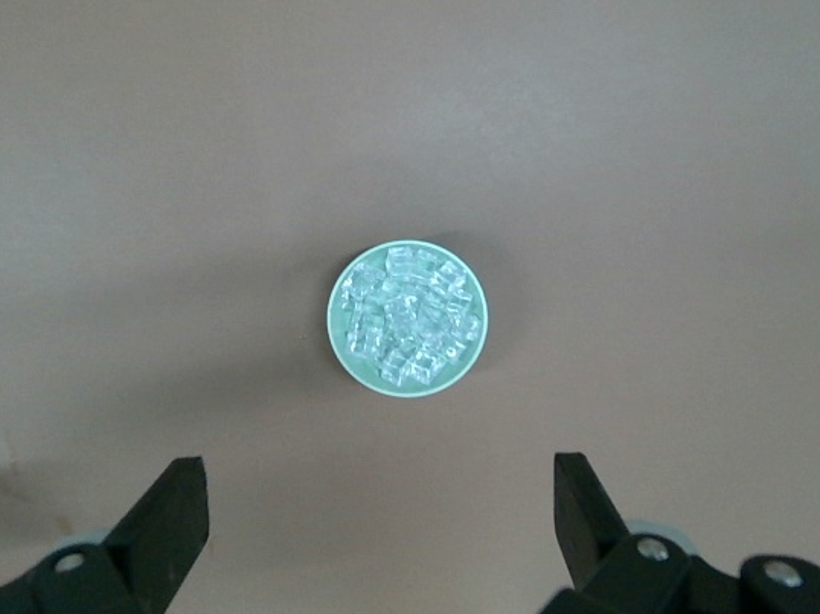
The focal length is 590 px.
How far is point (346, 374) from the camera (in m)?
0.552
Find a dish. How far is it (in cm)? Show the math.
Location: (343, 340)
Edge pixels: (326, 319), (488, 319)
Apparent span = 488 - 326 = 162 px
Real span: about 13.7 cm
Depth = focal length * real span / apparent span = 590 * 13.7 / 162 = 49.9 cm
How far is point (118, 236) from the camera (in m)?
0.533
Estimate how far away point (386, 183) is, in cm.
53.2
